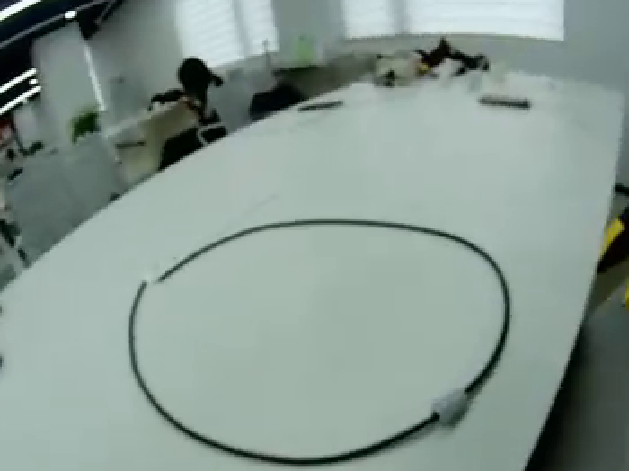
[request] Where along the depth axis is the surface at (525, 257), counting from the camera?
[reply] 42.3 centimeters
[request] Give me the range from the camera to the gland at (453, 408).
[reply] 26.7 centimeters
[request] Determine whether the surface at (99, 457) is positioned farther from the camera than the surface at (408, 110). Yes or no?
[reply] no
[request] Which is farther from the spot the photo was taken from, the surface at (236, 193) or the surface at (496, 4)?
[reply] the surface at (496, 4)
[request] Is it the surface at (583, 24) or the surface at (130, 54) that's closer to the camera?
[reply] the surface at (583, 24)
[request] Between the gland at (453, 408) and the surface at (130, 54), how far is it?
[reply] 506.8 centimeters
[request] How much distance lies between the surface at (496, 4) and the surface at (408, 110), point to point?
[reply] 143.3 centimeters
